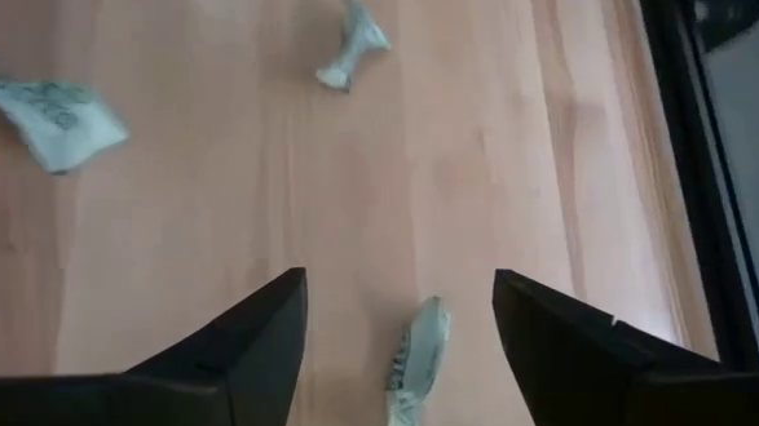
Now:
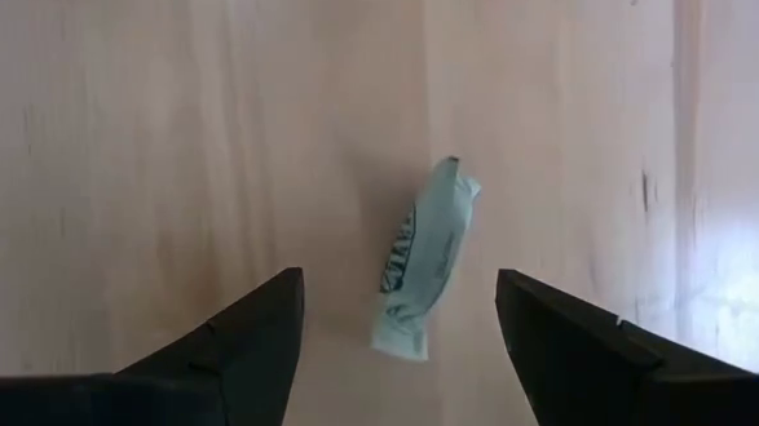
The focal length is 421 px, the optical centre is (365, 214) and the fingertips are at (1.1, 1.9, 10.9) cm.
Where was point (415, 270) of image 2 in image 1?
[411, 374]
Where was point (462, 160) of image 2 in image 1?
[442, 298]
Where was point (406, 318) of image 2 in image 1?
[407, 408]
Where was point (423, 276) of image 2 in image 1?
[417, 379]
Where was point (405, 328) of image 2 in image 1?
[405, 417]
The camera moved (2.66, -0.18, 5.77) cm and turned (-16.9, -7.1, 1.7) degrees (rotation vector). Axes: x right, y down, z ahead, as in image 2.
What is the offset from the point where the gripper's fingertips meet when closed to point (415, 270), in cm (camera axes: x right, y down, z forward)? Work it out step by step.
In image 1: (411, 374)
Lens distortion: small
With the camera's turn undone = (411, 374) rotated by (16.9, 7.1, -1.7) degrees = (463, 242)
Parallax in x = 463 - 415 = 48 px
Pixels from centre = 463 - 365 = 98 px
Depth = (focal length × move right - pixels from centre × move ahead) / parallax = (421 × 2.66 - 98 × 5.77) / 48 = (1119.86 - 565.46) / 48 = 554.4 / 48 = 11.5 cm
Right of the camera = (x - centre x) × depth / focal length = (415 - 365) × 11.5 / 421 = 1.4 cm
Down from the camera = (y - centre y) × depth / focal length = (270 - 214) × 11.5 / 421 = 1.5 cm
From the fingertips = (right, down, depth) - fingertips = (1.4, 1.5, 11.5) - (1.1, 1.9, 10.9) = (0.3, -0.4, 0.6) cm
If I closed now, would that point be between the fingertips? maybe
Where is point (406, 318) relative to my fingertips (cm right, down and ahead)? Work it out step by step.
In image 1: (407, 408)
Lens distortion: small
With the camera's turn undone = (407, 408) rotated by (16.9, 7.1, -1.7) degrees = (459, 272)
Parallax in x = 459 - 406 = 53 px
Pixels from centre = 459 - 365 = 94 px
Depth = (focal length × move right - pixels from centre × move ahead) / parallax = (421 × 2.66 - 94 × 5.77) / 53 = (1119.86 - 542.38) / 53 = 577.48 / 53 = 10.9 cm
Right of the camera = (x - centre x) × depth / focal length = (406 - 365) × 10.9 / 421 = 1.1 cm
Down from the camera = (y - centre y) × depth / focal length = (318 - 214) × 10.9 / 421 = 2.7 cm
From the fingertips = (right, down, depth) - fingertips = (1.1, 2.7, 10.9) - (1.1, 1.9, 10.9) = (0.0, 0.8, 0.0) cm
If I closed now, would that point be between the fingertips? yes
